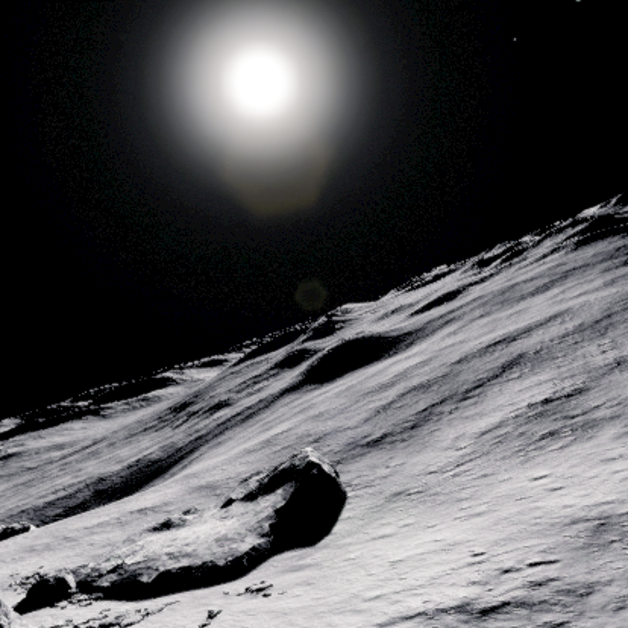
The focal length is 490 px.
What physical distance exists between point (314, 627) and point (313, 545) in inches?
619

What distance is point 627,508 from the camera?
77.0 feet

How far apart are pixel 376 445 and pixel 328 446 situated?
1081 cm

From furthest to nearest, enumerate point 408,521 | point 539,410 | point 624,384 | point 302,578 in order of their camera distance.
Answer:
1. point 539,410
2. point 624,384
3. point 408,521
4. point 302,578

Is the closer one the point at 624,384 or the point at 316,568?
the point at 316,568

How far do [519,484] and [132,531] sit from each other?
47.1 meters

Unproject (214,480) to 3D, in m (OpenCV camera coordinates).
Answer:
(-15.71, 27.00, 75.72)

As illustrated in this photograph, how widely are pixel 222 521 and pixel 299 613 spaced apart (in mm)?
24838

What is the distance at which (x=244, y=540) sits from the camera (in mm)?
37834

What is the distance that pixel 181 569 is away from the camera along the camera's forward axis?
34.9 meters

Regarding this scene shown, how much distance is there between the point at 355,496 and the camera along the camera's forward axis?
47526 millimetres

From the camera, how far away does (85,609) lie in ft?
107

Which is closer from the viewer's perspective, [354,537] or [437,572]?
[437,572]

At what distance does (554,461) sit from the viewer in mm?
34401

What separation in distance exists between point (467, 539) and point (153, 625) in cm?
1827

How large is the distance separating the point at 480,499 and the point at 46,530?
237ft

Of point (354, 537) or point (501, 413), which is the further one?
point (501, 413)

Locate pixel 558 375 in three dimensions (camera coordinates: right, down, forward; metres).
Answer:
(28.60, 7.55, 55.31)

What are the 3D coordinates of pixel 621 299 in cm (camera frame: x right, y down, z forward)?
(4976, -174, 7757)

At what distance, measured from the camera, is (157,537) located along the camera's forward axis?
160 ft

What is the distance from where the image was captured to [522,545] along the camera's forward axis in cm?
2319

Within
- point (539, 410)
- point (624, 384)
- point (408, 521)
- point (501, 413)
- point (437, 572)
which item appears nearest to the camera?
point (437, 572)

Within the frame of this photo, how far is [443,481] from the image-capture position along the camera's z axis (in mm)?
40806
